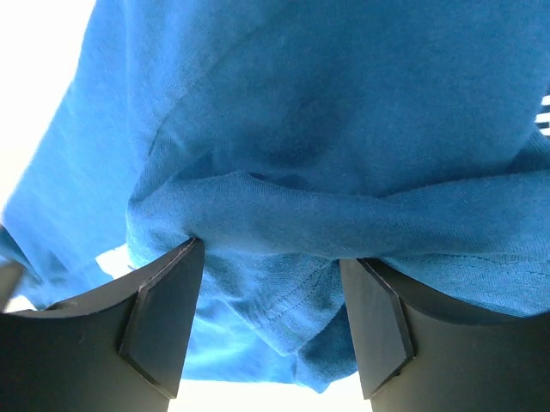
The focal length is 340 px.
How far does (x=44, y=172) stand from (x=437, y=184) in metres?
0.247

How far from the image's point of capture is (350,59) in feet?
0.357

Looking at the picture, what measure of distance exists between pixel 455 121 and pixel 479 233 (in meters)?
0.035

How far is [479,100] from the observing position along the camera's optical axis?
0.326 ft

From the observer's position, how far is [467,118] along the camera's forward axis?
0.102 m

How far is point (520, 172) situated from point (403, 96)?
0.044 meters

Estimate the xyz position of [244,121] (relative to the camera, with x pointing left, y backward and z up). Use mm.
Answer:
(12, -130, 32)

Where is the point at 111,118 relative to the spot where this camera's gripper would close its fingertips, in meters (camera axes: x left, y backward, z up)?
(0.081, -0.020, 0.062)

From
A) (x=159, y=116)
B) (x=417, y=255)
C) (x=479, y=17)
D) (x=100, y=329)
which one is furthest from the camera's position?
(x=159, y=116)

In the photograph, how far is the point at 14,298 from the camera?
31.9 cm

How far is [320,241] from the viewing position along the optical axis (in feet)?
0.381

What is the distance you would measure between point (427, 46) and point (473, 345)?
85 mm

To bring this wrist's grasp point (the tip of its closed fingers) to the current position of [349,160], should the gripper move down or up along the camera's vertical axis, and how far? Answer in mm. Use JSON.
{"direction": "up", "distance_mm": 34}

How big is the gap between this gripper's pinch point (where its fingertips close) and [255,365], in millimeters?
94

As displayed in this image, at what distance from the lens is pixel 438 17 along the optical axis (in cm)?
9.4

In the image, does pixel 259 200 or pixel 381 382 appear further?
pixel 259 200

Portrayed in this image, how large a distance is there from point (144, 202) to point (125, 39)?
70 millimetres

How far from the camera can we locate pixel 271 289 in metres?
0.145

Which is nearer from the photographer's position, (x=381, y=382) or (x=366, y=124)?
(x=381, y=382)

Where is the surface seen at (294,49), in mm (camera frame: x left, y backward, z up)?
(-6, -113, 53)

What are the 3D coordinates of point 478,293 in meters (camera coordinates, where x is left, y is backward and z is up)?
(-0.071, -0.118, -0.031)

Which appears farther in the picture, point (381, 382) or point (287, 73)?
point (287, 73)

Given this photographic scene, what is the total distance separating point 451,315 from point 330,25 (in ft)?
0.295

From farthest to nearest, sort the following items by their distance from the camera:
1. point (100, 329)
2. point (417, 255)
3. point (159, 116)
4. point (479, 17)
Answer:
point (159, 116)
point (417, 255)
point (479, 17)
point (100, 329)

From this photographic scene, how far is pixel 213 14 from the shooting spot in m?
0.115

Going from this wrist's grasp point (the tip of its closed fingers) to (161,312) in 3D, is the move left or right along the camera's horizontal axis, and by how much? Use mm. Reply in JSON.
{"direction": "left", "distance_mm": 30}

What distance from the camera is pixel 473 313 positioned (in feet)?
0.227
